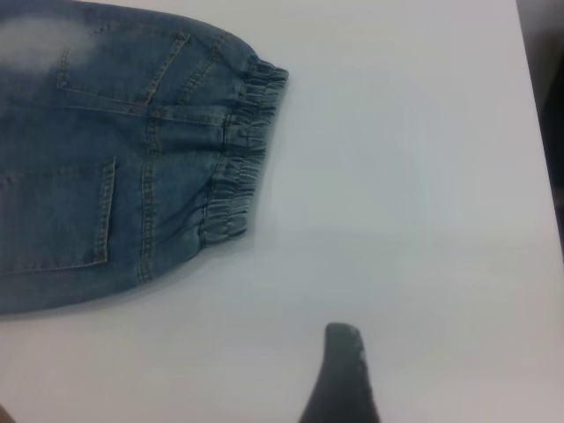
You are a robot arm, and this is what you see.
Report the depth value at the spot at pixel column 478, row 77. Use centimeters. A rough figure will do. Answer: I'd estimate 54 centimeters.
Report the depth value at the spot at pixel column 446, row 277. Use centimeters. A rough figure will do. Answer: I'd estimate 43 centimeters.
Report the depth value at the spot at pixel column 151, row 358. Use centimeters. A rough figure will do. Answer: I'd estimate 41 centimeters.
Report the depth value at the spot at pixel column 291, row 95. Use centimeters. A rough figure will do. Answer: I'd estimate 55 centimeters.
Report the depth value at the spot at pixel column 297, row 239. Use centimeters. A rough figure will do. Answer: I'd estimate 46 centimeters.
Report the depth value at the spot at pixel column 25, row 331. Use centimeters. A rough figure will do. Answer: I'd estimate 43 centimeters.
